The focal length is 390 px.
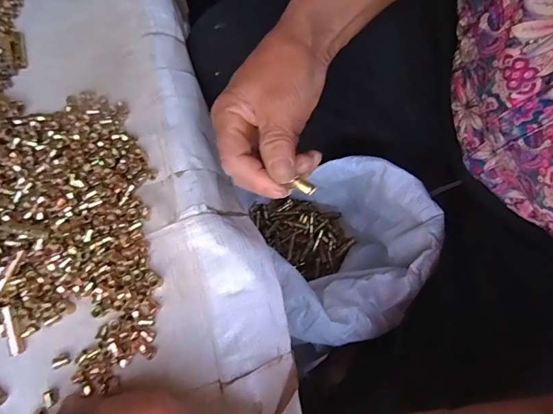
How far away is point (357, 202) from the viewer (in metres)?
0.590

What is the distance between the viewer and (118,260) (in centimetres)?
31.5

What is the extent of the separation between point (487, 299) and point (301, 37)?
0.309 metres

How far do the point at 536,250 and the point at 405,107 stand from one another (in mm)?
202

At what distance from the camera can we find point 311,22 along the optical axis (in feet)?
0.920

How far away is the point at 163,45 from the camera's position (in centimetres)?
37.3

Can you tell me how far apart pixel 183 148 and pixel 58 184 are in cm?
11.0

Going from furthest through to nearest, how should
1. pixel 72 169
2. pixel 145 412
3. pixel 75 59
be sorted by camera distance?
pixel 75 59, pixel 72 169, pixel 145 412

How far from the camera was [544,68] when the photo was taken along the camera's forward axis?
0.785 feet

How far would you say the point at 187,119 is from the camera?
0.350 meters

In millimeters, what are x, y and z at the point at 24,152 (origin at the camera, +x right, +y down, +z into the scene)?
(-224, -48, 347)

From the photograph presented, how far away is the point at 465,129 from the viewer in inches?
13.77

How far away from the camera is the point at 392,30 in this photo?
41.3 centimetres

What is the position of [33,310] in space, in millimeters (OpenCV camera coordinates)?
(-194, 83, 311)

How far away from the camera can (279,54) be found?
27.1 cm

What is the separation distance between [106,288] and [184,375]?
3.61 inches

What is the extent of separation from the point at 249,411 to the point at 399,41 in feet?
1.262

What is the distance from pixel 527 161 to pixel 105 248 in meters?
0.322

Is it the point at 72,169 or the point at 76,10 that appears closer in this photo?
the point at 72,169

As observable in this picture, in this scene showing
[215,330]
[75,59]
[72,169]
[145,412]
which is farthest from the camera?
[75,59]

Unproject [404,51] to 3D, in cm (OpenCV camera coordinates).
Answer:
(13.9, -16.9, 42.1)

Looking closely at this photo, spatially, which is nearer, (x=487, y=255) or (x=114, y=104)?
(x=114, y=104)

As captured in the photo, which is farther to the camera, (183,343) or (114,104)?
(114,104)
